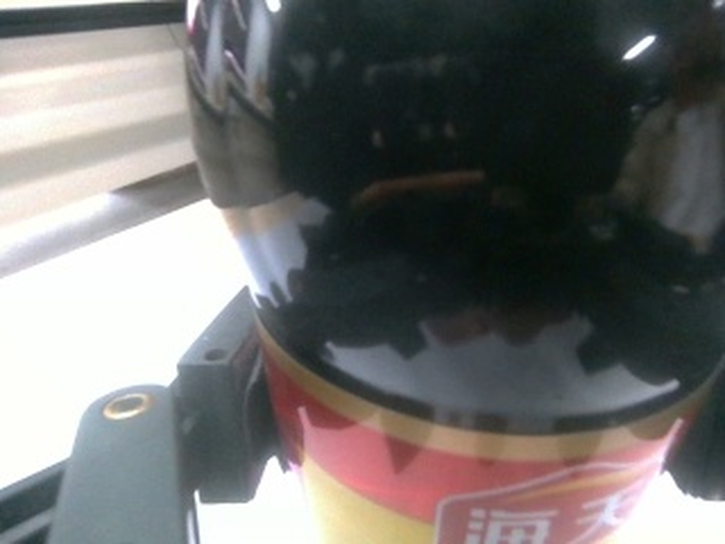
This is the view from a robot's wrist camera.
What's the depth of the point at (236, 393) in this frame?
Around 7.2 cm.

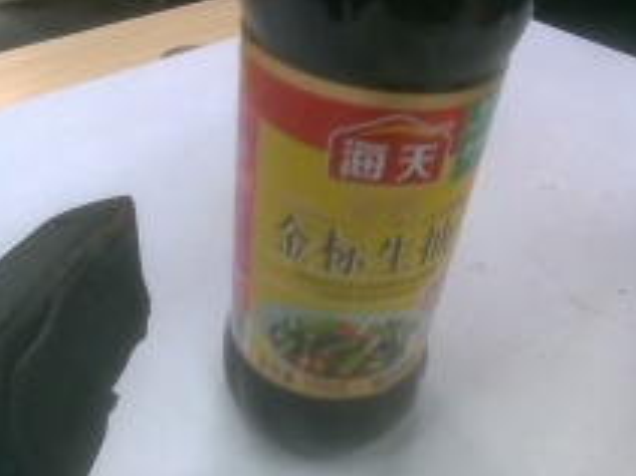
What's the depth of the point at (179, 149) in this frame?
Around 33.5 cm.

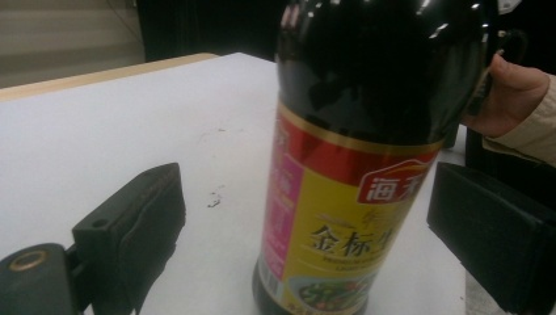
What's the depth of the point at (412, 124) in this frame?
Around 8.4 cm.

